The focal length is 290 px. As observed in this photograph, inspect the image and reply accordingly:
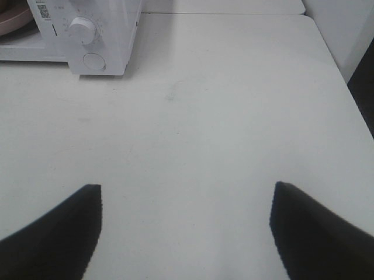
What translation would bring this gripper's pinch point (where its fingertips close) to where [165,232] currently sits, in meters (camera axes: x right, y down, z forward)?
(-0.026, 0.096, 0.237)

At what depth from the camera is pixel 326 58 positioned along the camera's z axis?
22.95 inches

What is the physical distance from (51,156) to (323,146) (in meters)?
0.403

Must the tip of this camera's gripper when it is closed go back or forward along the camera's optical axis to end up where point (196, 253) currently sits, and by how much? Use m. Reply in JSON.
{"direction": "forward", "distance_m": 0.223}

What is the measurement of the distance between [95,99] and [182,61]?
18.3 cm

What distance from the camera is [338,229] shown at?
82mm

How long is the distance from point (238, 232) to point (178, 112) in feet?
0.705

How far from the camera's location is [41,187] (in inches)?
15.63

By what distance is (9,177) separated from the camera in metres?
0.408

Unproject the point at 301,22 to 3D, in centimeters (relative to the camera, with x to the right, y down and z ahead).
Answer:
(26.0, -24.0, 66.8)

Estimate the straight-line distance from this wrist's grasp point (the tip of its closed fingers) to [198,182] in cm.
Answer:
28.5

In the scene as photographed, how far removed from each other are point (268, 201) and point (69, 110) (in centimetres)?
34.3

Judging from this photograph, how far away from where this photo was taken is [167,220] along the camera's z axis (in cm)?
36.7

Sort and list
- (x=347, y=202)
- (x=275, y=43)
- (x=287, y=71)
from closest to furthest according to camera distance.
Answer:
(x=347, y=202) < (x=287, y=71) < (x=275, y=43)

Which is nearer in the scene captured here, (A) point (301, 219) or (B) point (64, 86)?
(A) point (301, 219)

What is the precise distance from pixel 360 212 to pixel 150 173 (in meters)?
0.277

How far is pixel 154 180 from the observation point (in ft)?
1.323

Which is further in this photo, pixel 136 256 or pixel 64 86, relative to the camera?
pixel 64 86

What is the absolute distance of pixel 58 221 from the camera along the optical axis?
86 millimetres

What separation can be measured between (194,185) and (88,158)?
0.160 metres

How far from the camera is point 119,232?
358 mm

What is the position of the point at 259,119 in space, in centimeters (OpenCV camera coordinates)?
(11.9, -1.6, 47.8)

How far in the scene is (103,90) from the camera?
1.710 feet

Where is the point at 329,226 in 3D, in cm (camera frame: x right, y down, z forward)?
(4.0, 2.8, 8.4)

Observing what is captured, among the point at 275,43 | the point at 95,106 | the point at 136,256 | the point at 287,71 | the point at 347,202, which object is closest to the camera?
the point at 136,256

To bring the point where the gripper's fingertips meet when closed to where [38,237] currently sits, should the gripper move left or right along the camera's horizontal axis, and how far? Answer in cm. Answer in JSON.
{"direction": "left", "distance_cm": 3.9}

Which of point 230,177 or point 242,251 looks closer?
point 242,251
